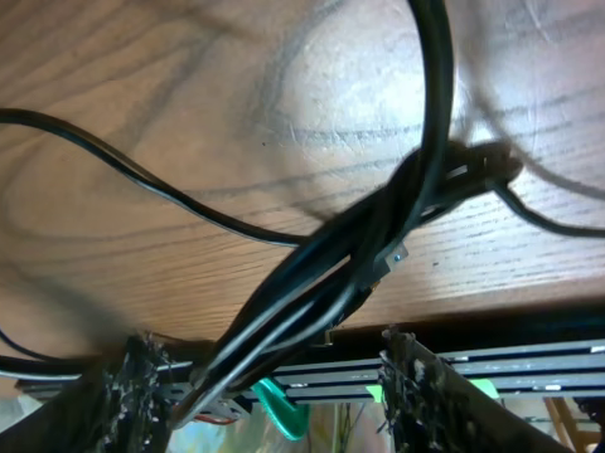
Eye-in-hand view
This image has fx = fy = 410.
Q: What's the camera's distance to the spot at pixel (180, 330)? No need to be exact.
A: 13 inches.
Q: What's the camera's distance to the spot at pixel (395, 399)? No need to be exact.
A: 4 inches.
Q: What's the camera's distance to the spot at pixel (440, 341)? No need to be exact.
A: 10 inches.
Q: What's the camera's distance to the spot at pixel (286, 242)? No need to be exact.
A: 9 inches.
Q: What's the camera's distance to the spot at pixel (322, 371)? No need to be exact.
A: 11 inches.
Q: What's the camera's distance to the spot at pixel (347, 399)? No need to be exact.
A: 12 inches.
